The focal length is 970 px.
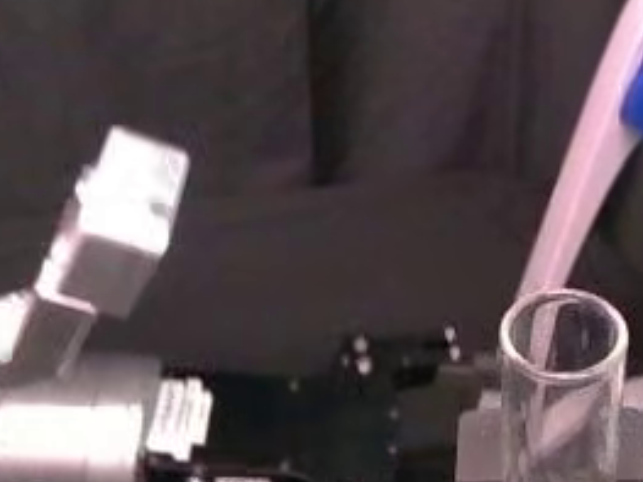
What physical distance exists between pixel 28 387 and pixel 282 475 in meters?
0.099

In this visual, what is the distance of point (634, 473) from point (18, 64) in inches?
26.81

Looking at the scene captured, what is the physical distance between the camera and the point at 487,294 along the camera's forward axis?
0.696 meters

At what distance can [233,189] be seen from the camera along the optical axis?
835mm

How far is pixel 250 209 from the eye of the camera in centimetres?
80.7

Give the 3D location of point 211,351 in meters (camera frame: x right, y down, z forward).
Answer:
(-0.067, 0.069, 0.649)

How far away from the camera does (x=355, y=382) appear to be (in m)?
0.413

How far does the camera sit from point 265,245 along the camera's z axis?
2.485 ft

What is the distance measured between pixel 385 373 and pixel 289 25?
16.58 inches

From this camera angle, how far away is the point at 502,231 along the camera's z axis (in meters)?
0.775

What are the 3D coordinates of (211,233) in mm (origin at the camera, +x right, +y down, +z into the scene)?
(-82, -7, 772)

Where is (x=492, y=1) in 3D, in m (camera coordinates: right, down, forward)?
(0.144, -0.202, 0.788)

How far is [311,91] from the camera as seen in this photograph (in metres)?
0.810

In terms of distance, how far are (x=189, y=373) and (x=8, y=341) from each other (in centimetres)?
8.4

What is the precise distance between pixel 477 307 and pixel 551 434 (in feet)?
1.831

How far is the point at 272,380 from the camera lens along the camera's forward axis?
16.21 inches

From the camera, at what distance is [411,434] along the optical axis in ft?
1.867

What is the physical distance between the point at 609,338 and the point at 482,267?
600mm
